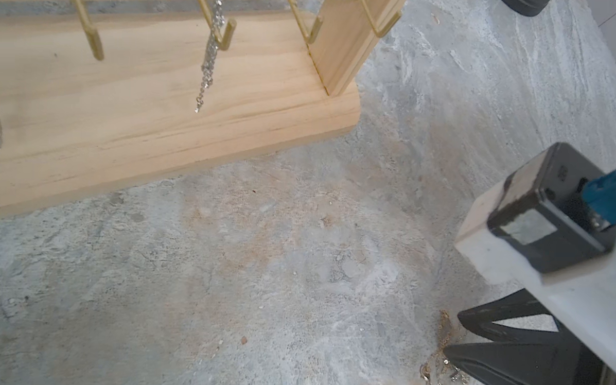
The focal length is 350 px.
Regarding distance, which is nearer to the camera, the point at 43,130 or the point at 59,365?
the point at 59,365

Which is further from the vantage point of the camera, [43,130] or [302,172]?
[302,172]

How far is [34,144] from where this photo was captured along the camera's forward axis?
6.51 inches

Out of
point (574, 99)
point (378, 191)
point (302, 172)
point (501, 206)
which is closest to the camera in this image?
point (501, 206)

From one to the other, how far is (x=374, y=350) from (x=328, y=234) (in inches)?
2.86

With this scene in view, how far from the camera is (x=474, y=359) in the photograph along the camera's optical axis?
0.20 m

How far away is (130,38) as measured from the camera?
20.3cm

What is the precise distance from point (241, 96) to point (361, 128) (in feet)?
0.30

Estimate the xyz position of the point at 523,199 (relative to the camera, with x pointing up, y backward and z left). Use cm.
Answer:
(-0.3, -12.9, -8.0)

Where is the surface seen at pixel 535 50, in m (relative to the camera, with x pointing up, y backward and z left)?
(0.149, -0.415, -0.261)

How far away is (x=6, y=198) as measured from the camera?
0.15 metres

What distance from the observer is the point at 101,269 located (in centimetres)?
16.2

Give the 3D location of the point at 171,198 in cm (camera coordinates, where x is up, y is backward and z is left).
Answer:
(-0.5, -18.7, 7.3)

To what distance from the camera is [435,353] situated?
0.22m

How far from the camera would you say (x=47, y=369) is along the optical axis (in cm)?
14.0

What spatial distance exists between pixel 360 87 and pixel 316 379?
0.20 metres

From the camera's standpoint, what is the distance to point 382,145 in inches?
10.41

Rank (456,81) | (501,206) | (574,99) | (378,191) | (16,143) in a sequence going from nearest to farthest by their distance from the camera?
(501,206) < (16,143) < (378,191) < (456,81) < (574,99)

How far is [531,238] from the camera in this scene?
13.1 cm

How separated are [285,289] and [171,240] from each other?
0.07 m

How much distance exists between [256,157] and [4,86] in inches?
4.73

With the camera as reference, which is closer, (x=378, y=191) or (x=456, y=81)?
(x=378, y=191)

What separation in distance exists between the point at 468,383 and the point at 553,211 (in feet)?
0.50
